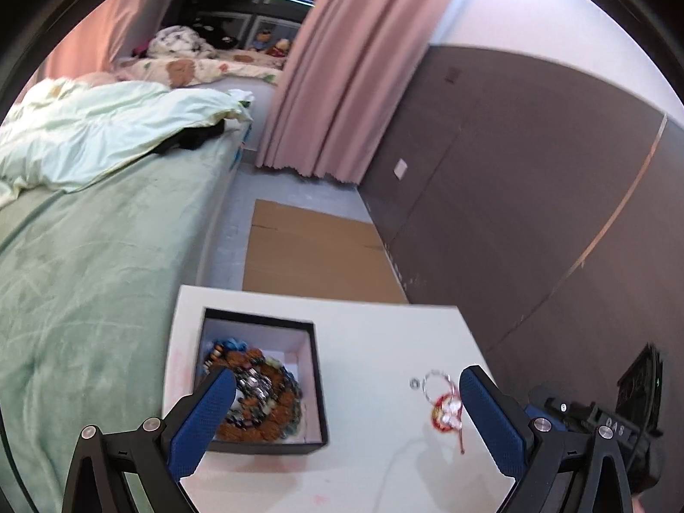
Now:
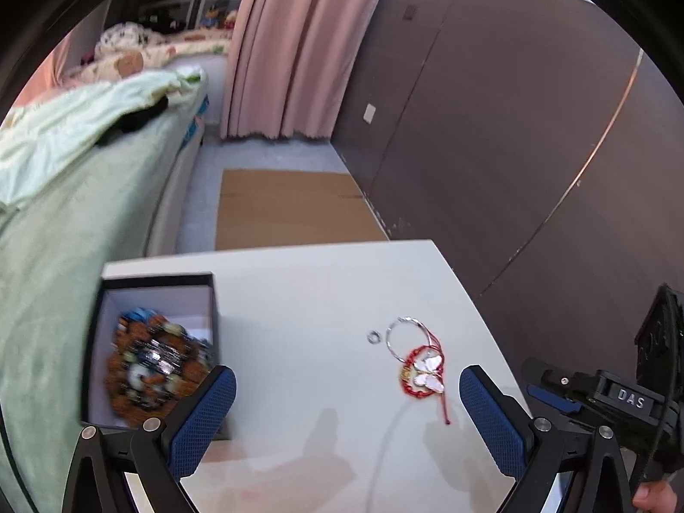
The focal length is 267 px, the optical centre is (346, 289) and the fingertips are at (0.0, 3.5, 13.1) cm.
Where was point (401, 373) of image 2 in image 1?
[432, 413]
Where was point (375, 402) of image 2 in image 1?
[414, 433]
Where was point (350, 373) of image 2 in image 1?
[397, 410]
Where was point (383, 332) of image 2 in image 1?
[421, 380]
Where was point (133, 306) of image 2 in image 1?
[228, 336]
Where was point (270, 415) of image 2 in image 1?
[339, 437]
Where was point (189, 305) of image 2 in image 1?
[280, 343]
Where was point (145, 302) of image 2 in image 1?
[241, 335]
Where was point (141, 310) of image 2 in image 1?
[234, 340]
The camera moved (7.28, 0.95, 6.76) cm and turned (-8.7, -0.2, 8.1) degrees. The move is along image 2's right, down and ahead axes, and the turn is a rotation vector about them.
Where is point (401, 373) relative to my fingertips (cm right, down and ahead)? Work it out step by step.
In image 1: (432, 413)
Lens distortion: too large to triangulate
Depth by eye ≈ 24.4 cm
Right of the camera ≈ 5.3 cm
Down from the camera ≈ 8.0 cm
Offset = (right, down, depth) − fingertips = (5.3, 8.0, 24.4) − (0.0, 3.5, 13.1) = (5.3, 4.5, 11.3) cm
If I closed now, would that point be between the fingertips? no
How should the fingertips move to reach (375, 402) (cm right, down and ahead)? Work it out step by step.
In image 1: (414, 433)
Lens distortion: too large to triangulate
Depth by eye ≈ 22.0 cm
Right of the camera ≈ 2.6 cm
Down from the camera ≈ 10.0 cm
Offset = (right, down, depth) − fingertips = (2.6, 10.0, 22.0) − (0.0, 3.5, 13.1) = (2.6, 6.5, 8.9) cm
If I closed now, would that point be between the fingertips? no
